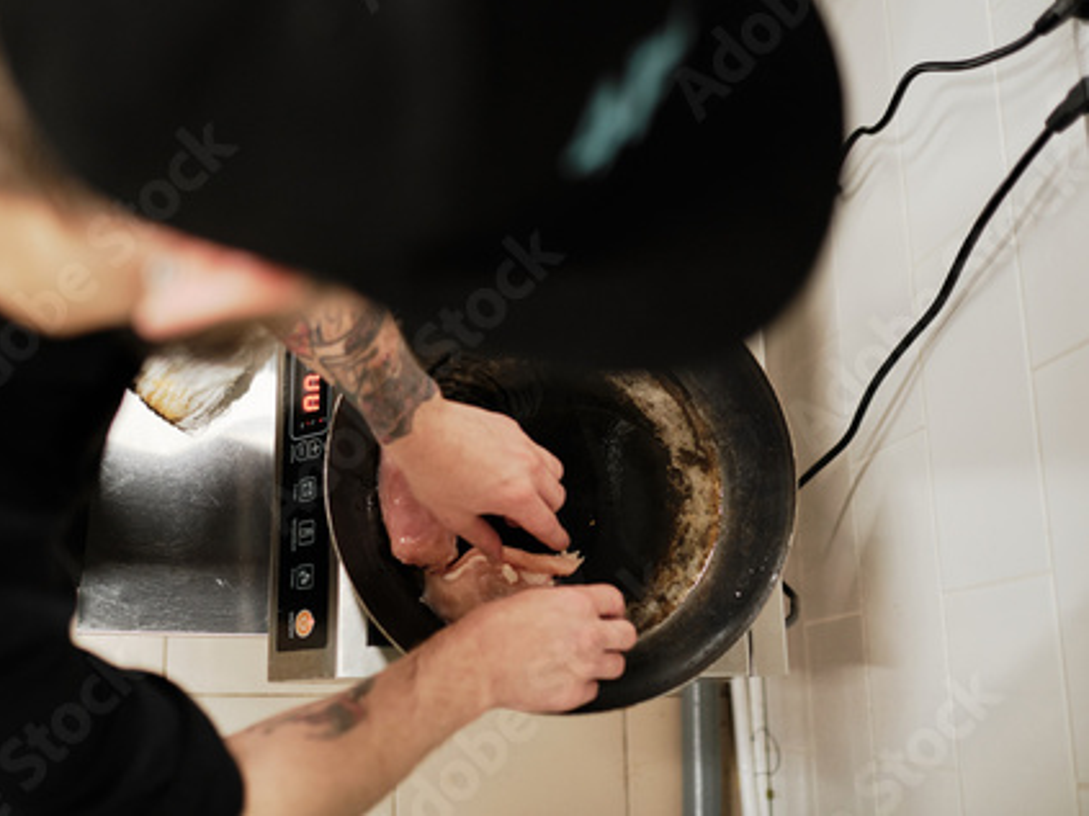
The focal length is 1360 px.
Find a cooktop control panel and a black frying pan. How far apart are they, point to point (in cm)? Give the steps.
Cooktop control panel: at (302, 513), depth ≈ 95.1 cm
Black frying pan: at (603, 503), depth ≈ 93.7 cm
Offset in the image plane ≈ 20.9 cm
Depth offset = 95.1 − 93.7 = 1.4 cm
Total distance = √(offset in the image plane² + depth offset²) = √(20.9² + 1.4²) = 20.9 cm
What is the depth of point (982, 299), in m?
0.86
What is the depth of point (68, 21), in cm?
51.7
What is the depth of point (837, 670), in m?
1.02
